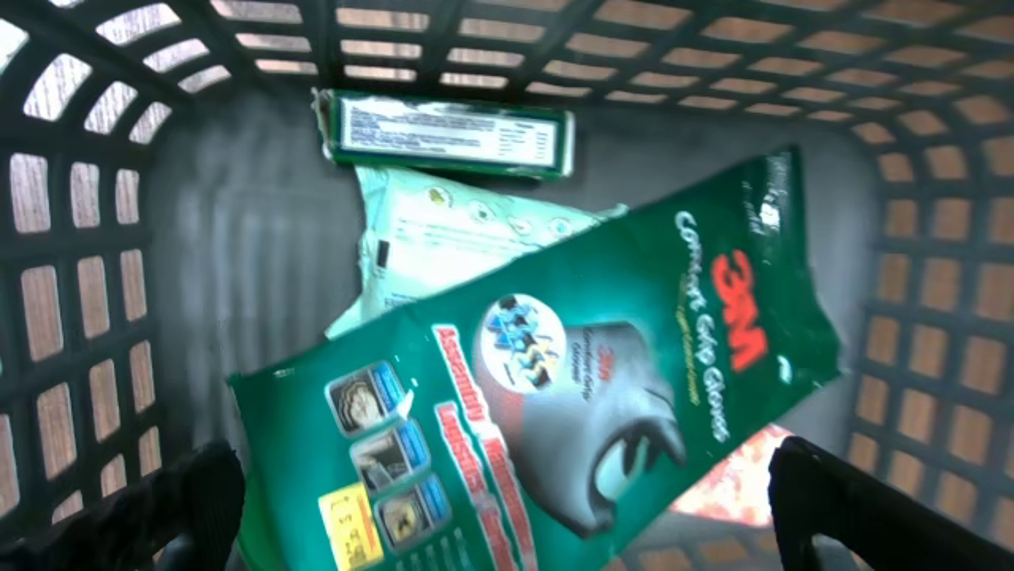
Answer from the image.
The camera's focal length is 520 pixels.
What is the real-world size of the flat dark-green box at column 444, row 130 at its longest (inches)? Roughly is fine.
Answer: ~4 inches
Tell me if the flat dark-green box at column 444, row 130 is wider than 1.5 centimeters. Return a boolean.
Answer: true
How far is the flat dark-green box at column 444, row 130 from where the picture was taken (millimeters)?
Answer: ~196 millimeters
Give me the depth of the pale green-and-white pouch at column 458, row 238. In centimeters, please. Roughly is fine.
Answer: ~21 centimeters
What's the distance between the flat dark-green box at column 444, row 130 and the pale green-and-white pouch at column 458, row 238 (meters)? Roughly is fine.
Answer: ~0.04 meters
